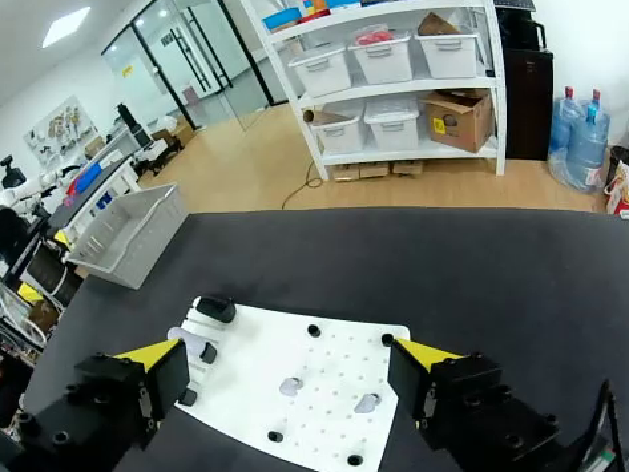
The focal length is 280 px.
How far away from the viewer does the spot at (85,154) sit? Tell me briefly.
About 3.17 meters.
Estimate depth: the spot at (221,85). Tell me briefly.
3.29 meters.
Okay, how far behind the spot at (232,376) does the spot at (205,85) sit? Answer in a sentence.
It's 3.24 meters farther away.
